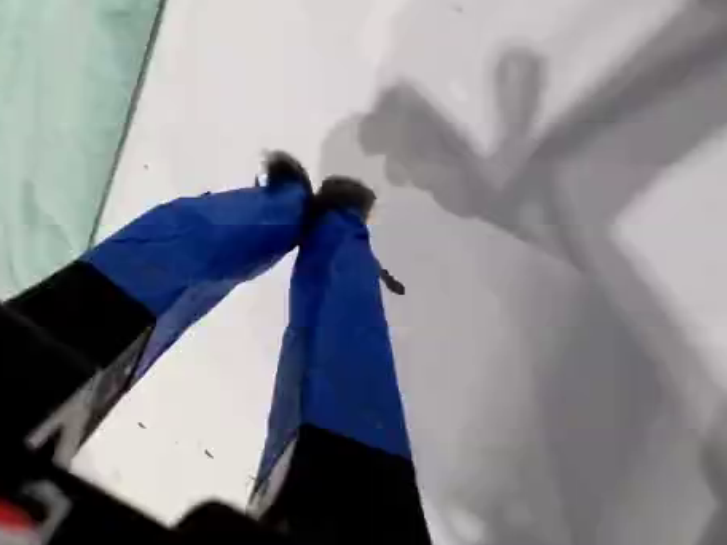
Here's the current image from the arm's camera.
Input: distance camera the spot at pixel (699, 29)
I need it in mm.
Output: 126 millimeters.
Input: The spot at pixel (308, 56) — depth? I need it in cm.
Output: 17.4 centimeters.
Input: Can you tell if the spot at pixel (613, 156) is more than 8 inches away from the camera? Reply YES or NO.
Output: NO.
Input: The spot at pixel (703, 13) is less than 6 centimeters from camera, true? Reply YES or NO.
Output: NO.
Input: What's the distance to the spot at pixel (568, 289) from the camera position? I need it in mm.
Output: 152 millimeters.
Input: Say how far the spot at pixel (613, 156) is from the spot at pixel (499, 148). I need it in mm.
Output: 21 millimeters.
